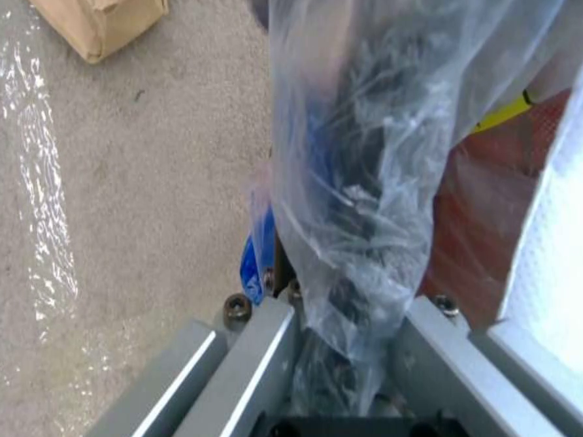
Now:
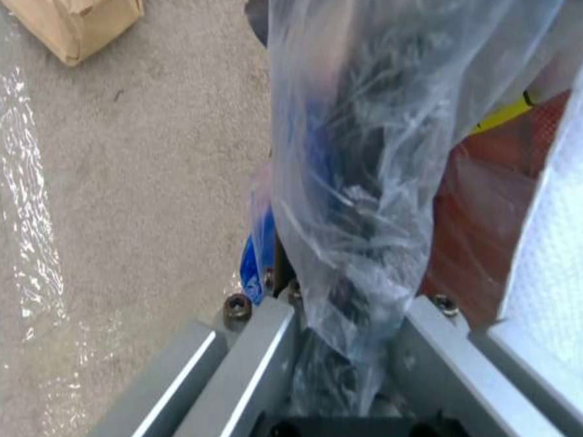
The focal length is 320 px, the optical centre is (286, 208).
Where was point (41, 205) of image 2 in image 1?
[57, 206]
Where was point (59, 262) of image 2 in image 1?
[74, 265]
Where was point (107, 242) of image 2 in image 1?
[123, 247]
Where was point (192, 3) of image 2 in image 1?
[218, 1]
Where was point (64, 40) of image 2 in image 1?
[86, 37]
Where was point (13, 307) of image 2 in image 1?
[27, 310]
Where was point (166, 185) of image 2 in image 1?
[185, 191]
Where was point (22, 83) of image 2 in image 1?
[42, 79]
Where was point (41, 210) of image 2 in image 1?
[57, 211]
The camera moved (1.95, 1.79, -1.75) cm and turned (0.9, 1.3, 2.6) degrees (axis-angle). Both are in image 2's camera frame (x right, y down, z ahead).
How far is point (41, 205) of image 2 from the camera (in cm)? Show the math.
Same point in image 1: (57, 206)
Lens distortion: small
Without the rotation = (57, 206) rotated by (-0.9, -1.3, -2.6) degrees = (46, 222)
Shift in y = 222 − 205 = 17 px
Pixels from centre = 222 − 208 = 14 px
Depth = (focal length × move down − pixels from centre × move ahead) / shift = (320 × 1.79 − 14 × (-1.75)) / 17 = (572.8 − (-24.5)) / 17 = 597.3 / 17 = 35.1 cm
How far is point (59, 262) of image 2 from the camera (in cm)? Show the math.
Same point in image 1: (74, 265)
Lens distortion: small, but non-square pixels can throw off triangulation
Estimated depth ≈ 35.9 cm
